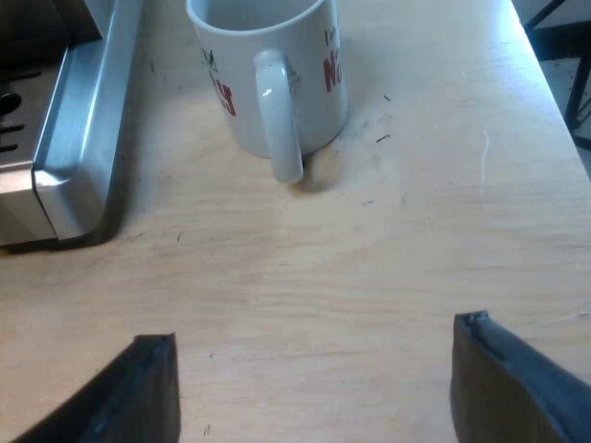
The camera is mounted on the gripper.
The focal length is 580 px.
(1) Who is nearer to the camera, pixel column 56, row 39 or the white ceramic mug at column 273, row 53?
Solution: The white ceramic mug at column 273, row 53
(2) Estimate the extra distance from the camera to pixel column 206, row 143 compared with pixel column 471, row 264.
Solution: About 8.8 centimetres
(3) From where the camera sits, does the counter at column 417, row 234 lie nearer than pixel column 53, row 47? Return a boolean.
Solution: True
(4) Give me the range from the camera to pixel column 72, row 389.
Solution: About 30.2 centimetres
